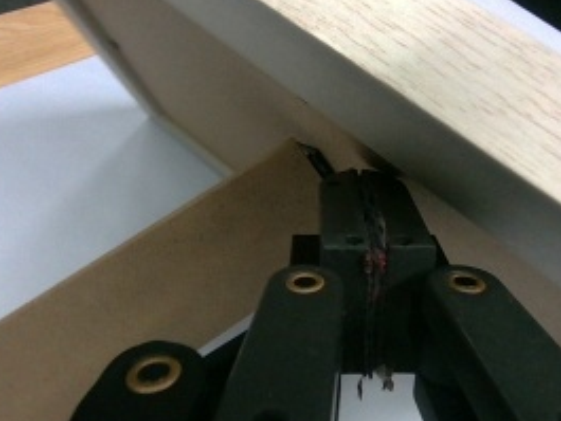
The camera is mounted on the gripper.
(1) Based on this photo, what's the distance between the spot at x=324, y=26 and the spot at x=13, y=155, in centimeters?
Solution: ~23.5 centimeters
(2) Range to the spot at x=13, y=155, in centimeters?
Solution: ~26.9 centimeters
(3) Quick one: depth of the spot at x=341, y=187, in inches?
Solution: ~4.2 inches
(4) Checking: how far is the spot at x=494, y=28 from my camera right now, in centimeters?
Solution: ~9.2 centimeters
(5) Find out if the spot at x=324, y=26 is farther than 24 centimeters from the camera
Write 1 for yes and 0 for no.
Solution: 0
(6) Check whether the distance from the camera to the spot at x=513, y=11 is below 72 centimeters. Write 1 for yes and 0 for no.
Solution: 1
